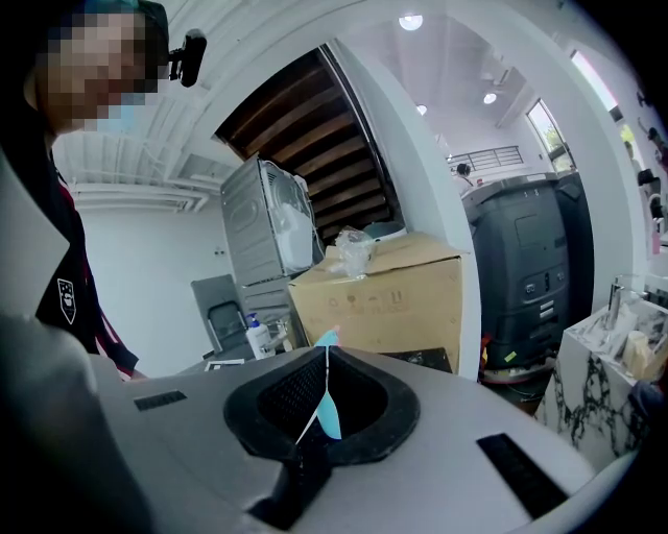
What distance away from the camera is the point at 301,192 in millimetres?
1209

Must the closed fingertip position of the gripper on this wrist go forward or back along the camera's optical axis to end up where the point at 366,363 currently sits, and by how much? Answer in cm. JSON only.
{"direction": "back", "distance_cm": 2.3}

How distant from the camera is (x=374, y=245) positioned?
58.5 cm

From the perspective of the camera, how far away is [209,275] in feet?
6.493

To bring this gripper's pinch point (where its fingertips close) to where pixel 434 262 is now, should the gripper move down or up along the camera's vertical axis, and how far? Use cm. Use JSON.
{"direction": "up", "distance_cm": 6.1}

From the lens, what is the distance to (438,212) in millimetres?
509

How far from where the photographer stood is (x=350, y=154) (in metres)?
1.480

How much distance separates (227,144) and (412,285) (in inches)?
80.09

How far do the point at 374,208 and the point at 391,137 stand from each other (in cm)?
127.5

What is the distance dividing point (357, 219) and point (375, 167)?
33.97 inches

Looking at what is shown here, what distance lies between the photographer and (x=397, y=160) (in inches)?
40.00

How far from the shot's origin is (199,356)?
154.1 centimetres

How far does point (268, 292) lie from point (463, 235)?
105.0cm

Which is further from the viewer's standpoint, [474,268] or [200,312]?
[200,312]

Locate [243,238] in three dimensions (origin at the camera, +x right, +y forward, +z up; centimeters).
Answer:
(-61.3, 97.5, 18.5)

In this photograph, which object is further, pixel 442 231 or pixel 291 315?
pixel 291 315

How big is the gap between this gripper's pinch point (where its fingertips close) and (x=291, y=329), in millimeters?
499

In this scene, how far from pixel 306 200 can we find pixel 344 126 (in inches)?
33.94

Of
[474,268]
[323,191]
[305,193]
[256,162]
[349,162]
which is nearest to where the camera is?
[474,268]

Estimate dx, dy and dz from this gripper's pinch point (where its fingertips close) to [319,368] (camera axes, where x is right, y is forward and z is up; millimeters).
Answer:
(-3, -11, -17)

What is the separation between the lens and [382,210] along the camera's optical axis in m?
2.184

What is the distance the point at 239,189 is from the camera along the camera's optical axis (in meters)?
0.929

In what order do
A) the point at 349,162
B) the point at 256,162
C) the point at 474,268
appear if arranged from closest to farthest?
the point at 474,268
the point at 256,162
the point at 349,162

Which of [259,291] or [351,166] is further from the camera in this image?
[351,166]

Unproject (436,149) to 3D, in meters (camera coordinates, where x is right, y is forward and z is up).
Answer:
(0.396, 0.463, 0.449)

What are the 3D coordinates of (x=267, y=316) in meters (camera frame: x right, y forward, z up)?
(-0.449, 0.992, -0.344)

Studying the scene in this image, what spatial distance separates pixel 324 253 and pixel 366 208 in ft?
3.991
